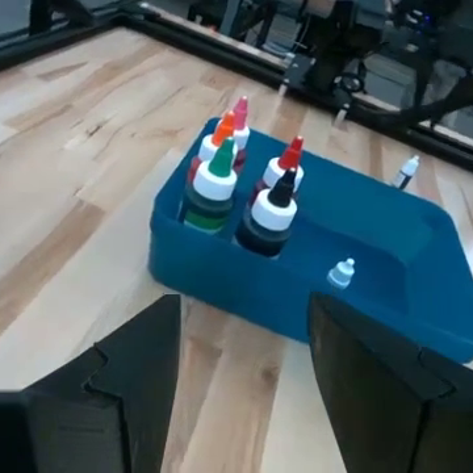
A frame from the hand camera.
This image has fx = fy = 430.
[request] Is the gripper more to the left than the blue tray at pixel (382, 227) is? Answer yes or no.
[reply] Yes.
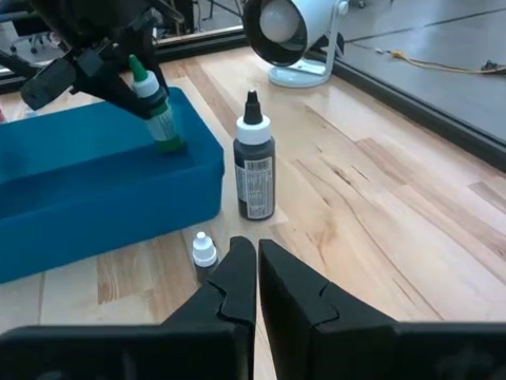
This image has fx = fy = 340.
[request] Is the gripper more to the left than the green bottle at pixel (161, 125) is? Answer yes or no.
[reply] No.
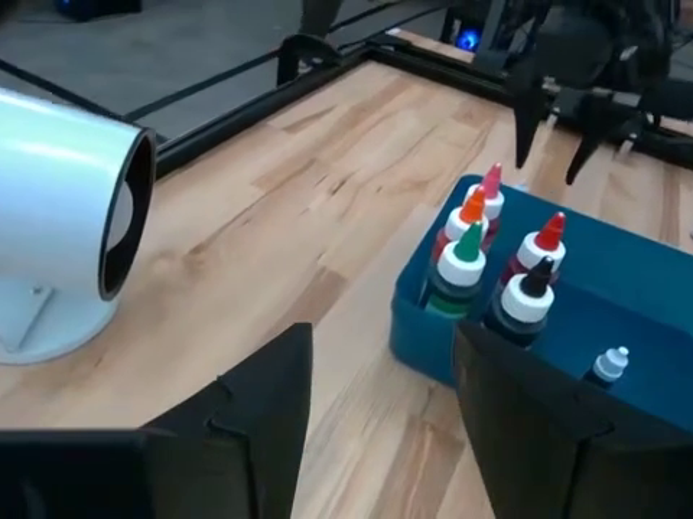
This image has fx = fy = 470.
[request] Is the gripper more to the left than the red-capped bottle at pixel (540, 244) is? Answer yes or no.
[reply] Yes.
